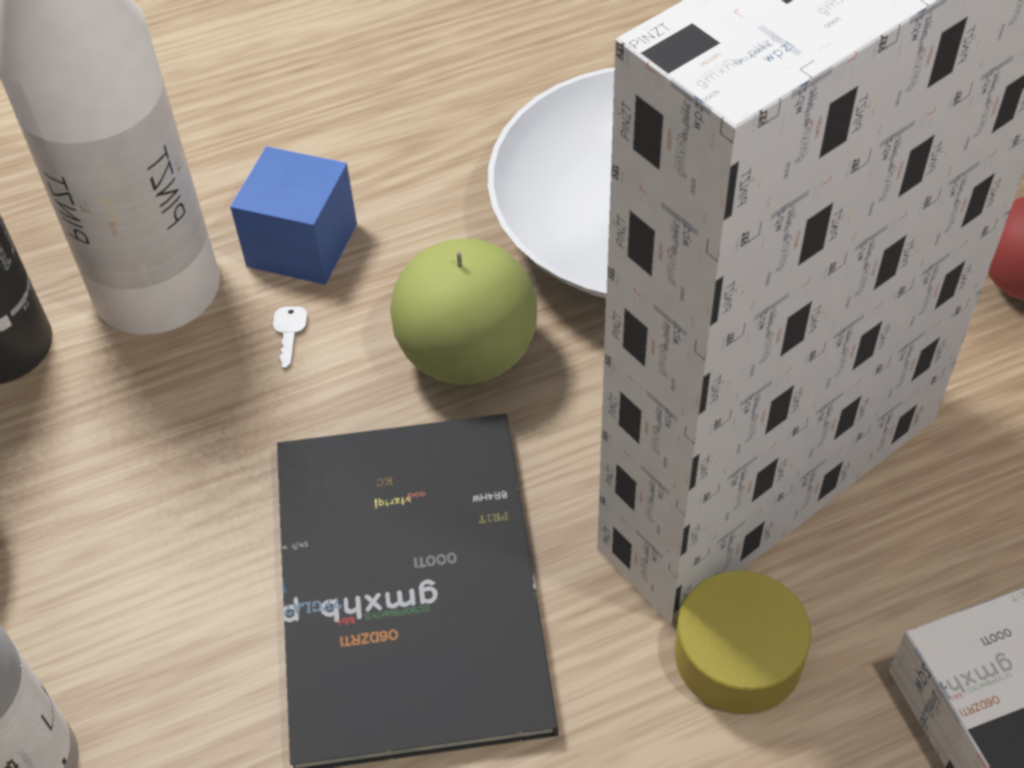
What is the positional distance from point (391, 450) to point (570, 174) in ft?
0.75

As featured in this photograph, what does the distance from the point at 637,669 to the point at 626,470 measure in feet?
0.35

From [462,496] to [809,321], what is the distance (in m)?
0.23

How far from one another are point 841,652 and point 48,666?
0.39 meters

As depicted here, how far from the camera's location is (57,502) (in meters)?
0.75

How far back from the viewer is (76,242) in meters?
0.77

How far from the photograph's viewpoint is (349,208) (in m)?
0.85

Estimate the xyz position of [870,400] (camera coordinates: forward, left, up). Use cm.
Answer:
(67.8, -17.2, -0.8)

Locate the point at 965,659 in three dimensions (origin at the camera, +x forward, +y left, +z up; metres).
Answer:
(0.636, -0.204, -0.124)

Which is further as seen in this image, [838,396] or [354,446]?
[354,446]

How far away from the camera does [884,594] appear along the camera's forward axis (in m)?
0.70

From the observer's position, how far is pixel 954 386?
780 millimetres

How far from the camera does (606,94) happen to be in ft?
2.91

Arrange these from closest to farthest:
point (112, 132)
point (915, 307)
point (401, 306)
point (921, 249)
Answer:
point (921, 249), point (915, 307), point (112, 132), point (401, 306)

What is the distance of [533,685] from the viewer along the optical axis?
669mm

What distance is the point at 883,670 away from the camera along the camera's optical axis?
2.230 feet

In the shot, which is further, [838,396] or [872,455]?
[872,455]
